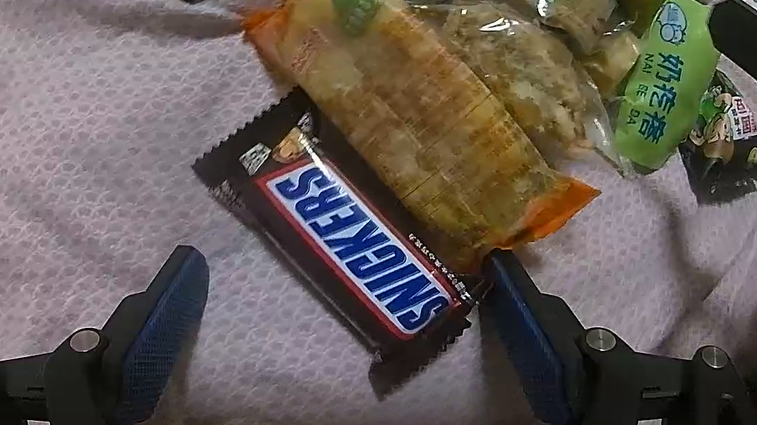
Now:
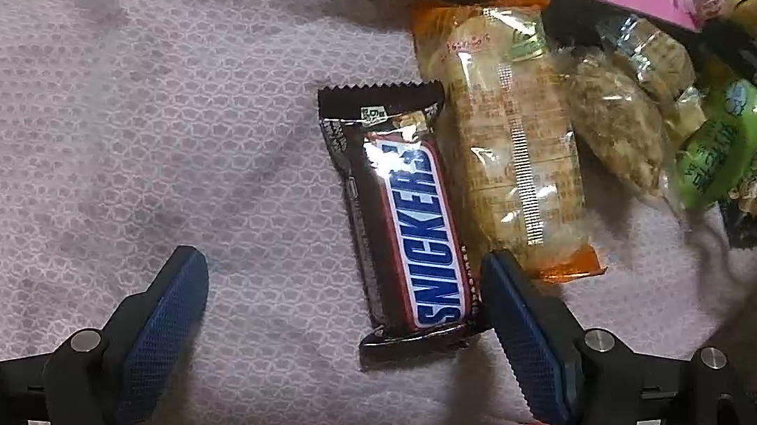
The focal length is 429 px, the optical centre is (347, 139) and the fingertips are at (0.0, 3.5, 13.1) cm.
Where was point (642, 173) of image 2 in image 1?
[559, 121]
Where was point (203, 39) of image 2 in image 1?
[32, 71]
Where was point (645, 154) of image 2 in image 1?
[557, 96]
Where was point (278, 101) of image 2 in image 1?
[91, 123]
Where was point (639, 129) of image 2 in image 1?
[543, 66]
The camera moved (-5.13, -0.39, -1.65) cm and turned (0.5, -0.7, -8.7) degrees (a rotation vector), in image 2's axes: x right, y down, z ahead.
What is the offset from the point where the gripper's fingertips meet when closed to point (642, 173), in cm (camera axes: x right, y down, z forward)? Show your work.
In image 1: (559, 121)
Lens distortion: too large to triangulate
Depth: about 13.2 cm
Right of the camera: about 10.9 cm
Down from the camera: about 1.3 cm
Offset = (right, down, depth) - fingertips = (10.9, 1.3, 13.2) - (0.0, 3.5, 13.1) = (10.9, -2.2, 0.1) cm
Would closing now pinch that exact spot? no
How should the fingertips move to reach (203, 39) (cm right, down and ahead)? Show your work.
In image 1: (32, 71)
Lens distortion: too large to triangulate
Depth: about 12.8 cm
Right of the camera: about -4.6 cm
Down from the camera: about -3.2 cm
Offset = (right, down, depth) - fingertips = (-4.6, -3.2, 12.8) - (0.0, 3.5, 13.1) = (-4.6, -6.7, -0.3) cm
Would closing now pinch that exact spot? no
